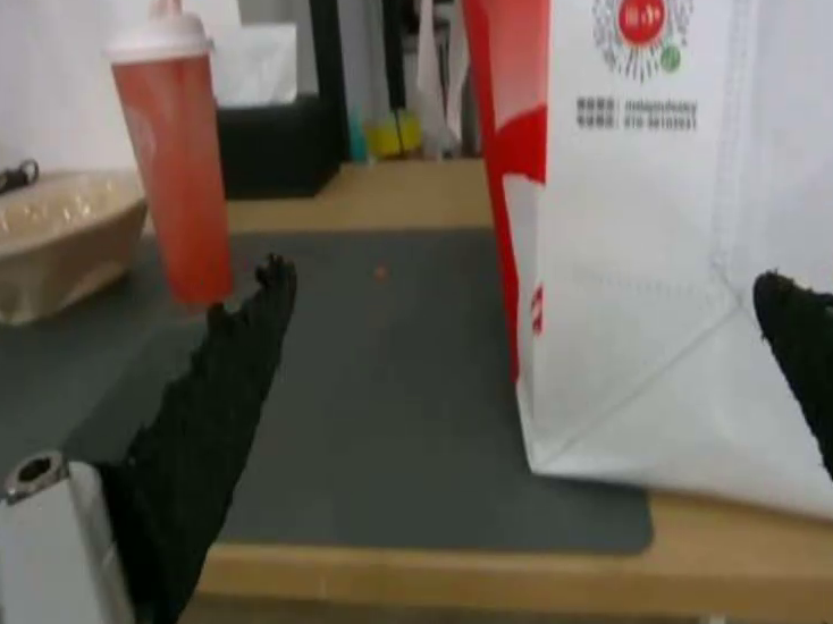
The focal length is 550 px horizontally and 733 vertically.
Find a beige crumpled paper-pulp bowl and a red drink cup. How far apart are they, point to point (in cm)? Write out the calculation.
Beige crumpled paper-pulp bowl: at (36, 243), depth ~ 46.7 cm
Red drink cup: at (174, 158), depth ~ 48.1 cm
Offset across the image ~ 12.5 cm
Depth offset = 48.1 - 46.7 = 1.4 cm
Distance = sqrt(offset across the image**2 + depth offset**2) = sqrt(12.5**2 + 1.4**2) = 12.6 cm
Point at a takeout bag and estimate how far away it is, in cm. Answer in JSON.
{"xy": [773, 168], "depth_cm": 25.3}
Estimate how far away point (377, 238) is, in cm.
64.8
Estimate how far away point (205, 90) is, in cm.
48.7
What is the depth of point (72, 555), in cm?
5.9
